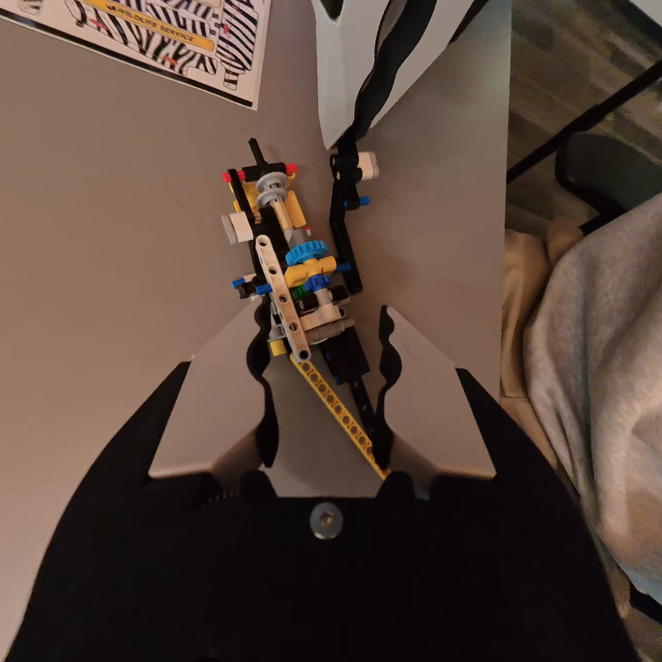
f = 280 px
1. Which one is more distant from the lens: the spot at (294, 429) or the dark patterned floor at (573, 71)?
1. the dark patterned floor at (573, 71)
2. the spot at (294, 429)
1
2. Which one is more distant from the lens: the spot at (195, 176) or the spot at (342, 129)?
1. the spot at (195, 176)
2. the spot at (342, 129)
1
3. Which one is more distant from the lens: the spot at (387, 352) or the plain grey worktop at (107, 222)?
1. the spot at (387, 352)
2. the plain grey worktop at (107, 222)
2
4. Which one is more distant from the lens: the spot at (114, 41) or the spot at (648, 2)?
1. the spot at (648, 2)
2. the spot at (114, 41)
1
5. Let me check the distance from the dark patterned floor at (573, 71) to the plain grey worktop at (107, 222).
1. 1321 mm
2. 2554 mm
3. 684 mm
2
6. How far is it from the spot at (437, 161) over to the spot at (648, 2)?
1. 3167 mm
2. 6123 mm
1
